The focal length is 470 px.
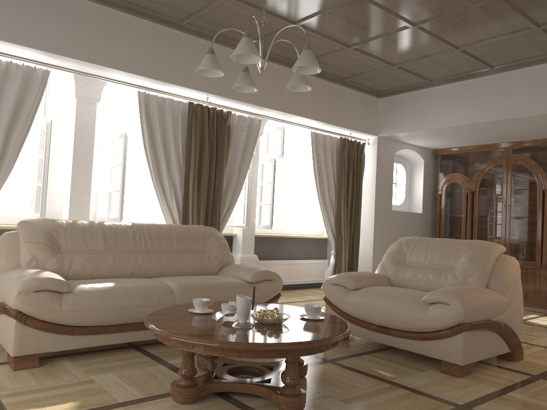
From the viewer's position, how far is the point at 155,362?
122 inches

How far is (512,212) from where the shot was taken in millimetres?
6758

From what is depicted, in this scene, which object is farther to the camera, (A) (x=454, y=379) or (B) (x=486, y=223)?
(B) (x=486, y=223)

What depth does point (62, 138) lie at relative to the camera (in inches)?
195

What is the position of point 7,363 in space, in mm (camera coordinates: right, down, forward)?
(-1628, 970, 2901)

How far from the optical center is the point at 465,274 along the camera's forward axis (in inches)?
144

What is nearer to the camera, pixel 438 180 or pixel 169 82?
pixel 169 82

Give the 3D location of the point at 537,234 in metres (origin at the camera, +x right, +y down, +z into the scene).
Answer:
(3.61, 0.40, 6.48)

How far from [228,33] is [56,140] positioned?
6.91 ft

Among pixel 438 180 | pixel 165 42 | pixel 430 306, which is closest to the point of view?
pixel 430 306

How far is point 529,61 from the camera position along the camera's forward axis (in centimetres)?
523

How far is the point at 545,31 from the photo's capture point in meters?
4.47

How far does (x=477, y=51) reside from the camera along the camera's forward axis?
5.07m

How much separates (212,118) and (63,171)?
166 centimetres

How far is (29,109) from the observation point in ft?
13.3

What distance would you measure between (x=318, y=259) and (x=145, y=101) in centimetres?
379

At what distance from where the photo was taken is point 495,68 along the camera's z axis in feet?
18.0

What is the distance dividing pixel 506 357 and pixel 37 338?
3.30 m

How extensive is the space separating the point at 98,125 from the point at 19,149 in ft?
4.03

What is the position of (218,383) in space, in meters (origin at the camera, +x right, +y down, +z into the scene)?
(-0.29, 0.95, 2.52)

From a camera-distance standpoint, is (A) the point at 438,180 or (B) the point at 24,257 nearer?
(B) the point at 24,257

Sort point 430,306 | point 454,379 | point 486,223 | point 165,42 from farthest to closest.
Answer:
point 486,223
point 165,42
point 430,306
point 454,379

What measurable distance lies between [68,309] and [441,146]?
20.1 feet
